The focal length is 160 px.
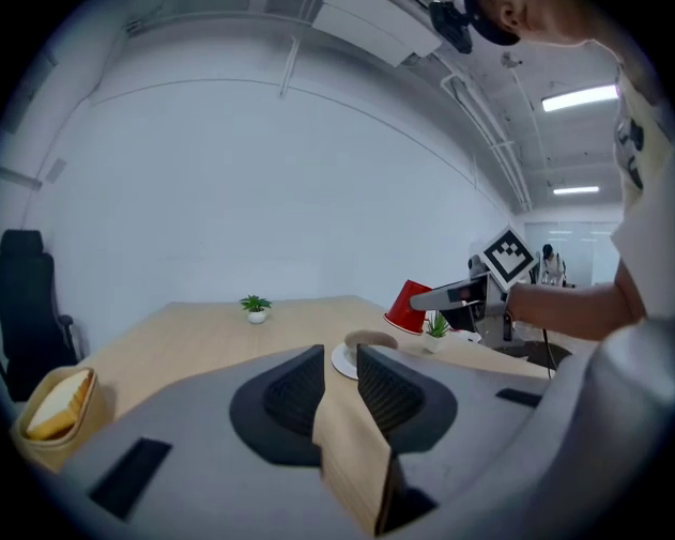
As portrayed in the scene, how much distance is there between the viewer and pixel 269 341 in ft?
1.310

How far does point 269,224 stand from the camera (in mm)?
787

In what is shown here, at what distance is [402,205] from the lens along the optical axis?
1163mm

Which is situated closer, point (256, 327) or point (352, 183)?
point (256, 327)

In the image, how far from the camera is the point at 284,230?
2.698ft

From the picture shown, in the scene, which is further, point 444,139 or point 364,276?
point 444,139

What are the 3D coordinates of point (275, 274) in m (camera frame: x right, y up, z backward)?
(-0.326, -0.023, -0.819)

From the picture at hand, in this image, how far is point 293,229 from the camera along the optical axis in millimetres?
842

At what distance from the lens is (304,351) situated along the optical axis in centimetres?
10.1

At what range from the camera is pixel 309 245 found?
0.885m

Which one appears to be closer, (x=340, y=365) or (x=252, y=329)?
(x=340, y=365)

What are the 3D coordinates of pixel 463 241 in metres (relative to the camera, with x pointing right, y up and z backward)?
(1.539, 0.349, -1.657)

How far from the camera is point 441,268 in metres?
1.448

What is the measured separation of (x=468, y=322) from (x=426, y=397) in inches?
10.18

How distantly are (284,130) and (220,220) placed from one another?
2.113 ft

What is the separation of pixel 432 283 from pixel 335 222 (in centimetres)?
110.0

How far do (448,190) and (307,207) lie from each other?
1.613 meters

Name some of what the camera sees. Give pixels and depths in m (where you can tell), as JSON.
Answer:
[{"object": "cup", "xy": [402, 309], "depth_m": 0.241}, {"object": "bowl", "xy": [369, 341]}]
